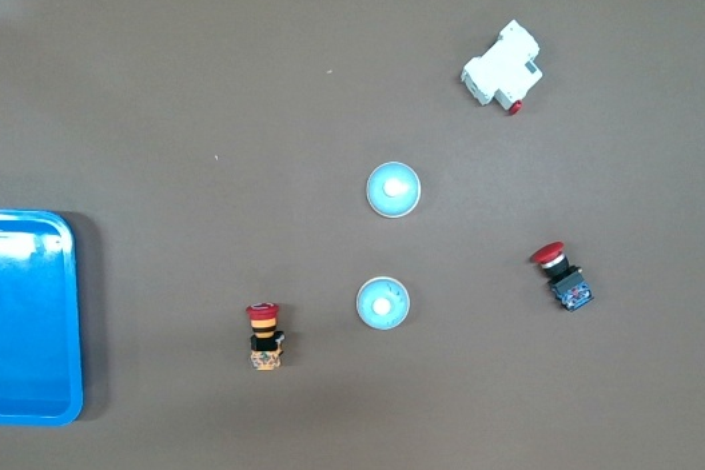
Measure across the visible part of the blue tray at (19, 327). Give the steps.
Actual size ≈ 26.1 cm
Edge pixels: (20, 211), (20, 423)
Size in the image = 423 − 211 = 212 px
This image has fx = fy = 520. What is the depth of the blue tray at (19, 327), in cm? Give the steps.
Depth = focal length × actual size / size in the image = 520 × 26.1 / 212 = 64.0 cm
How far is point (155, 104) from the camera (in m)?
0.607
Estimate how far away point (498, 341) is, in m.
0.639
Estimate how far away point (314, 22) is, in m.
0.590
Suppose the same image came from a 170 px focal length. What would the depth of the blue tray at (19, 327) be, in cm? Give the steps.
Depth = focal length × actual size / size in the image = 170 × 26.1 / 212 = 20.9 cm
